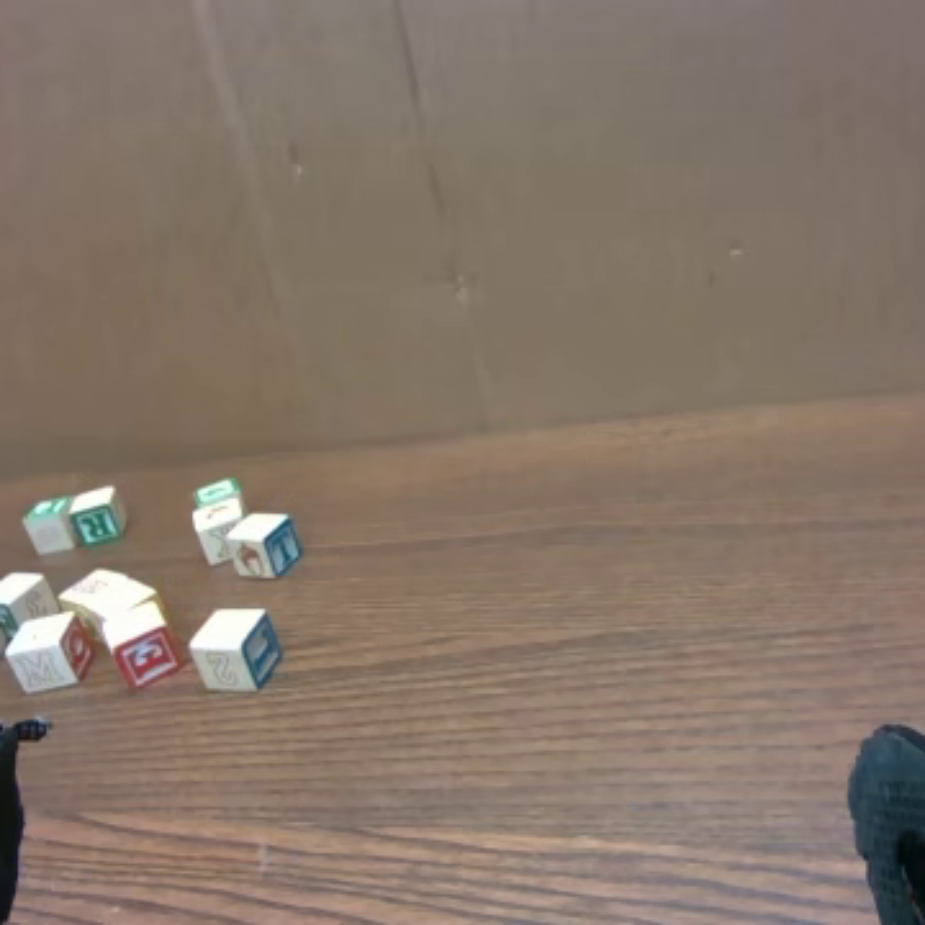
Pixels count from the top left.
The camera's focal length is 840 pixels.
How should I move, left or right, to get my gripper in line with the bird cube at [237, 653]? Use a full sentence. With respect to the fingers, the bird cube at [237, 653] is located on the left.
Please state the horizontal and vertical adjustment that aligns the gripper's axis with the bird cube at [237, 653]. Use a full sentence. The alignment correction needed for the bird cube at [237, 653] in gripper coordinates is 11.0 cm to the left and 18.9 cm down.
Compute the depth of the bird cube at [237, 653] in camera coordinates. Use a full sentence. Seen from the camera, the bird cube at [237, 653] lies at a depth of 41.4 cm.
